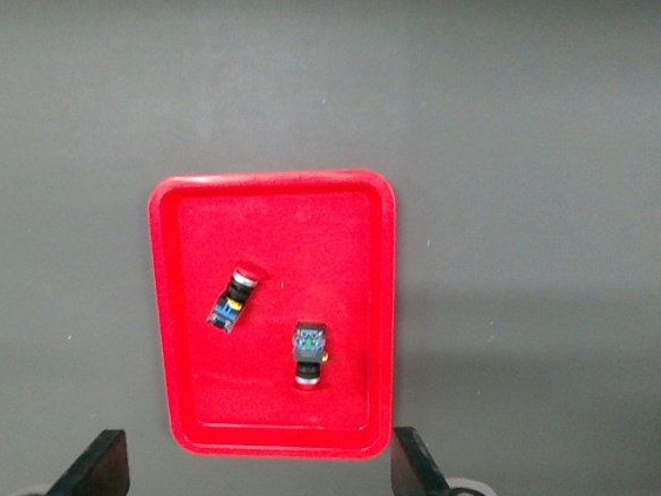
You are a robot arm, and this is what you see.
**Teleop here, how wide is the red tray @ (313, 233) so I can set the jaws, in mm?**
Just about 265 mm.

